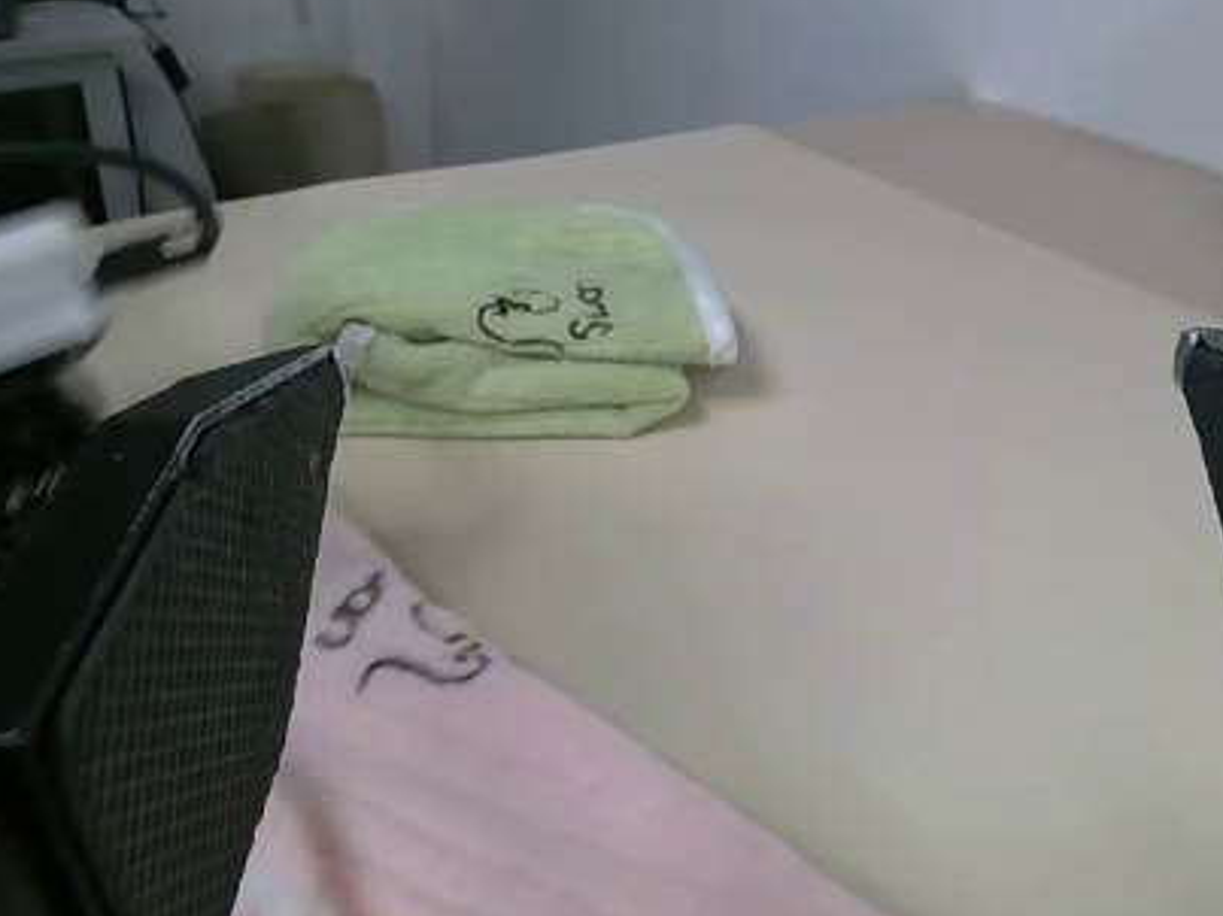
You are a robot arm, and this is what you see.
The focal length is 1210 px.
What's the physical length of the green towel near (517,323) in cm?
16.8 centimeters
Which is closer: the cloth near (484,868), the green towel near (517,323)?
the cloth
